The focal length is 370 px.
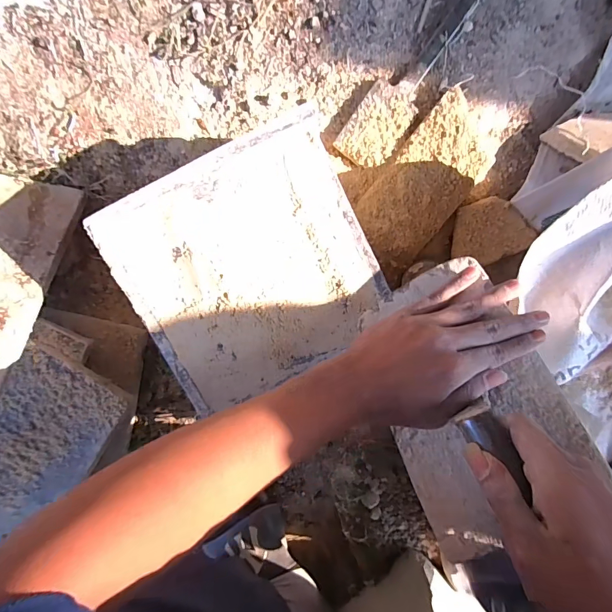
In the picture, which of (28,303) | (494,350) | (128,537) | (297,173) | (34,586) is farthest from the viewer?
(28,303)

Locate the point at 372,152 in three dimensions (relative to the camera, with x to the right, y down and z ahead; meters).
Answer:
(0.082, -0.184, 0.449)

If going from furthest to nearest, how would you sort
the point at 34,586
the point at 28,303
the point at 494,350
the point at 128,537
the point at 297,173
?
1. the point at 28,303
2. the point at 297,173
3. the point at 494,350
4. the point at 128,537
5. the point at 34,586

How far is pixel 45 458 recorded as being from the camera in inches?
18.12

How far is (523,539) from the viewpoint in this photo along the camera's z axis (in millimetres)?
212

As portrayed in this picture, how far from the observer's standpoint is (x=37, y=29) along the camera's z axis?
0.454 meters

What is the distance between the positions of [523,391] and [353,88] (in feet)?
1.267

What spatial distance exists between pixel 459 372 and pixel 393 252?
211mm

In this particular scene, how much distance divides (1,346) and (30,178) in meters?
0.206

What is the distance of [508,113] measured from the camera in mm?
461

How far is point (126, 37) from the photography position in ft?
1.495

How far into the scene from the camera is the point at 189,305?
1.201ft

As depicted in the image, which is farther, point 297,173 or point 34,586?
point 297,173

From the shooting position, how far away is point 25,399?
450 mm

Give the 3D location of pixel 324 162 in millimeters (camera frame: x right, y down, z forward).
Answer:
(18, -131, 344)

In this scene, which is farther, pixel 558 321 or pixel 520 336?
pixel 558 321

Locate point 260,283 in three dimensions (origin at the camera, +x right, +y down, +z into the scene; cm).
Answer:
(-4.2, -2.1, 36.3)

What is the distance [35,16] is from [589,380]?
32.96 inches

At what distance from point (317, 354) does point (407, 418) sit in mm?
112

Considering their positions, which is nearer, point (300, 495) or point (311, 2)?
point (311, 2)

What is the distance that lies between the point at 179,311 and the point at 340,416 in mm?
185

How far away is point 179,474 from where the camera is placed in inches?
9.75

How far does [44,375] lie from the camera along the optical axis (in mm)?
446
